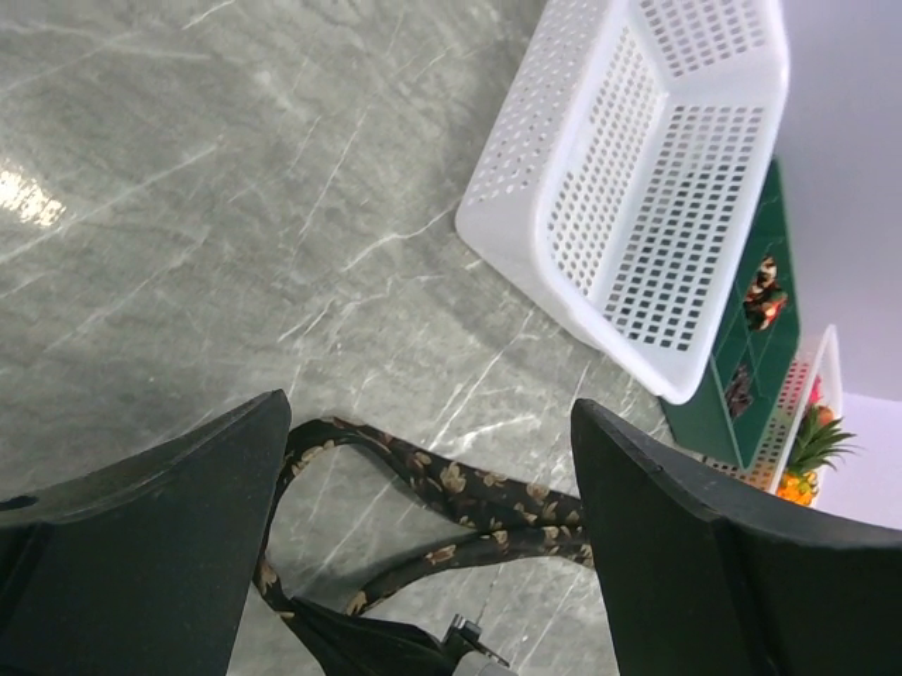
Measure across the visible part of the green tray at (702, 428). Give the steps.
Actual size ≈ 28.1 cm
Opposite edges: (699, 452), (786, 228)
Size in pixels = √((786 - 699)² + (452 - 228)²) = 240 px
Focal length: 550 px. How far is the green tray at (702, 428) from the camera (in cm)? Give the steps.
Depth = focal length × actual size / size in pixels = 550 × 28.1 / 240 = 64.4 cm
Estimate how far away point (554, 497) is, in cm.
51.4
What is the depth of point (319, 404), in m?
0.33
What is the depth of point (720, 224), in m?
0.48
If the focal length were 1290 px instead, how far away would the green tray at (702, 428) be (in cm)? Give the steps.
Depth = focal length × actual size / size in pixels = 1290 × 28.1 / 240 = 151.0 cm
